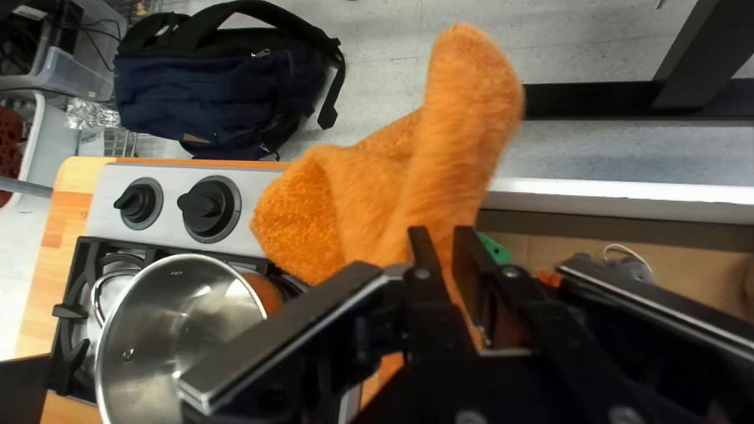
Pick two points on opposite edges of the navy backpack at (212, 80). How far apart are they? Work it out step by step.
Real span ≈ 47.7 cm
Opposite edges: (115, 80), (343, 80)
Apparent span = 343 − 115 = 228 px
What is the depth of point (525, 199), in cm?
34.2
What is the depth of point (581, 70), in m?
0.87
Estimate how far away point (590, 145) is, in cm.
84.1
